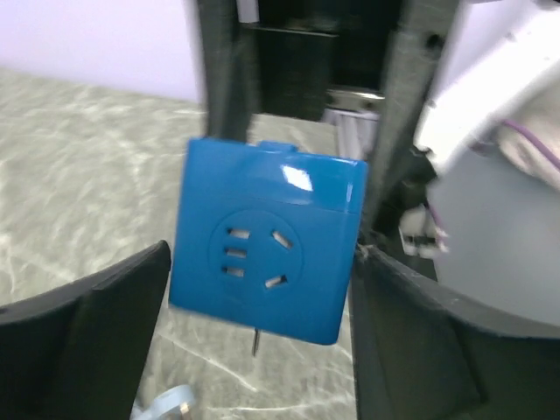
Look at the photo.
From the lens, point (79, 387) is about 0.083 m away.
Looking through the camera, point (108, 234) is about 0.440 m away.
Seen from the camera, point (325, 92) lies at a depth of 0.175 m.
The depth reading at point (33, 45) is 0.636 m.
